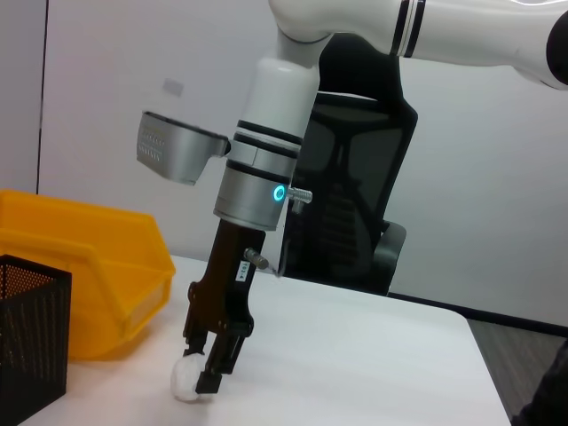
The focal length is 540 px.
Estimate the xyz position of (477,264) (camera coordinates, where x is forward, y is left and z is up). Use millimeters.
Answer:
(2613, -959, -235)

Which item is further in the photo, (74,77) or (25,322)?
(74,77)

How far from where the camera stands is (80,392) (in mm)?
470

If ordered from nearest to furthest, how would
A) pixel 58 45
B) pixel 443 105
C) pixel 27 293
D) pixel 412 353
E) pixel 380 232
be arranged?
pixel 27 293
pixel 412 353
pixel 58 45
pixel 380 232
pixel 443 105

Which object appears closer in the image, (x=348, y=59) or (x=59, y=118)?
(x=59, y=118)

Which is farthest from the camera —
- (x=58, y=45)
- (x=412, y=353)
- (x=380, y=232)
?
(x=380, y=232)

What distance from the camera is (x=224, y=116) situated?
32.91 inches

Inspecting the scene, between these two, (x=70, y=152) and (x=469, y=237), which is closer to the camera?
(x=70, y=152)

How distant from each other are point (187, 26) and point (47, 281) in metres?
0.49

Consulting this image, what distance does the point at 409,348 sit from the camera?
0.65m

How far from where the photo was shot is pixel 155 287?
56.8 cm

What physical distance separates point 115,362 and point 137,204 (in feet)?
1.29

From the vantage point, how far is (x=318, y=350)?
24.14 inches

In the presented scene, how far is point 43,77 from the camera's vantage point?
0.84m

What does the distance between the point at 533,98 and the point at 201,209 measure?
203.5 centimetres

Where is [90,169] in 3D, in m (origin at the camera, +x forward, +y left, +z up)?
(0.869, 0.299, 0.072)

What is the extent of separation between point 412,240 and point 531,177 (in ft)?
1.97

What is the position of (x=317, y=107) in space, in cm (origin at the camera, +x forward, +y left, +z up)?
(174.8, -12.7, 34.7)

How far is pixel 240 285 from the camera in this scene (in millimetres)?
446

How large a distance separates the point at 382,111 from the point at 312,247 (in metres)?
0.48

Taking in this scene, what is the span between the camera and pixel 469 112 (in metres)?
2.43

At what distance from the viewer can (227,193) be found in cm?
43.9

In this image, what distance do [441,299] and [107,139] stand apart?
216.9 centimetres
